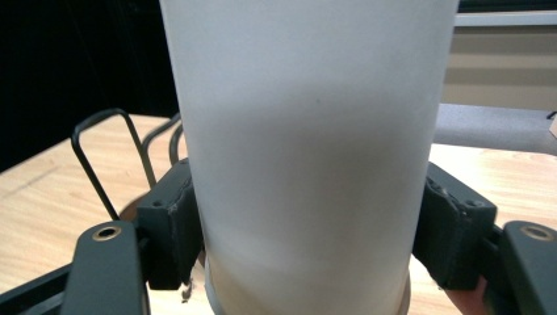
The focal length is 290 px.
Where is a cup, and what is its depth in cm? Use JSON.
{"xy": [309, 146], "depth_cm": 5.0}
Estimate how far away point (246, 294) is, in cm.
7.2
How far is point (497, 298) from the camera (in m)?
0.063
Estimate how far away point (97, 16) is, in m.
1.214
